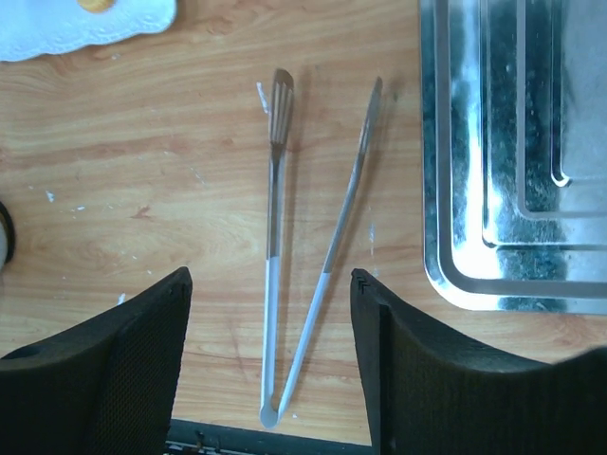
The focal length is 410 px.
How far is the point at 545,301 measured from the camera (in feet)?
0.939

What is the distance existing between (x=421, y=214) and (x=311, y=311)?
113 millimetres

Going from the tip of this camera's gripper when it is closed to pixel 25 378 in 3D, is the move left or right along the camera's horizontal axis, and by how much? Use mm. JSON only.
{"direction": "left", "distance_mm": 25}

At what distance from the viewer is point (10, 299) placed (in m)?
0.443

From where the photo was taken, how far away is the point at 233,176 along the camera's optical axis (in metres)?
0.352

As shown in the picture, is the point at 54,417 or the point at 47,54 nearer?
the point at 54,417

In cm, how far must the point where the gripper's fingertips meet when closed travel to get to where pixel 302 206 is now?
19.2

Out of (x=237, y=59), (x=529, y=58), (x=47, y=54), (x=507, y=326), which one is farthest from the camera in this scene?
(x=47, y=54)

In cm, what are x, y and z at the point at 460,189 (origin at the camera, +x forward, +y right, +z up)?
(29.9, 11.3, 2.8)

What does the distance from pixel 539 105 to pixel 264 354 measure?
10.83 inches

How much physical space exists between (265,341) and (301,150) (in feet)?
0.527

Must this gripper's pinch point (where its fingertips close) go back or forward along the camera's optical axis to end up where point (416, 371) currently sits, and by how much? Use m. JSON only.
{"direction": "back", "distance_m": 0.075}

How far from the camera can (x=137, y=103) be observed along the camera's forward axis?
37.2cm

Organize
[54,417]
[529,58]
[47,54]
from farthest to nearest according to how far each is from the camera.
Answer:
1. [47,54]
2. [529,58]
3. [54,417]

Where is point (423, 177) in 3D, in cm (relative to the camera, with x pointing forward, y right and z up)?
(30.5, 8.9, 3.7)

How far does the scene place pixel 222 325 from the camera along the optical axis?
0.369 metres

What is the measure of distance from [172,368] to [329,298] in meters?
0.227

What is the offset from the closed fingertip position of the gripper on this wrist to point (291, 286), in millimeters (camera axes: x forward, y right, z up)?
(198, 1, -31)

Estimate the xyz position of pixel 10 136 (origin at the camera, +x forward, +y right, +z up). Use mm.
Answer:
(421, -314, 97)

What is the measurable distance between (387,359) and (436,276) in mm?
225

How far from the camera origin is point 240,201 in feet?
1.156

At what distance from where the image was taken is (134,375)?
0.089 m

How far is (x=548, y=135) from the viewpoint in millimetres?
281

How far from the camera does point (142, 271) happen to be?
38.8 centimetres

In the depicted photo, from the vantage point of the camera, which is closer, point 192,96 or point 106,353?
point 106,353

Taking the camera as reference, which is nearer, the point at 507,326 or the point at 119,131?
the point at 507,326

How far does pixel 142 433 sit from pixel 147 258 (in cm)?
31.2
